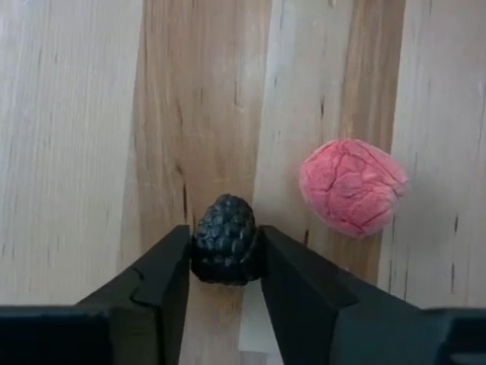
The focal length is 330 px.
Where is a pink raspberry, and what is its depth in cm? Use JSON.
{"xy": [350, 187], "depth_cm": 9.0}
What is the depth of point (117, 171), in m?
0.11
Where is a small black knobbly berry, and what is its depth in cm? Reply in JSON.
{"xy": [226, 240], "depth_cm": 9.5}
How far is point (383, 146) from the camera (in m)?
0.11
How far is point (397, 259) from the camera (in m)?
0.11
